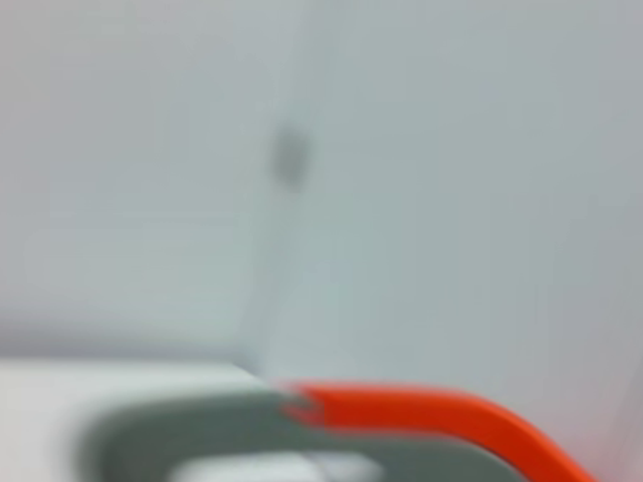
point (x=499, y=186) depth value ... 0.544 m.
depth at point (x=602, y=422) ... 0.463 m.
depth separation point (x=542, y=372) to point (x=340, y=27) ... 0.196 m.
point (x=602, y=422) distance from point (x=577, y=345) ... 0.044 m.
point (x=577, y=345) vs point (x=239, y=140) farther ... Point (x=239, y=140).
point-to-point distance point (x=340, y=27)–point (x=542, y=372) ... 0.335 m.
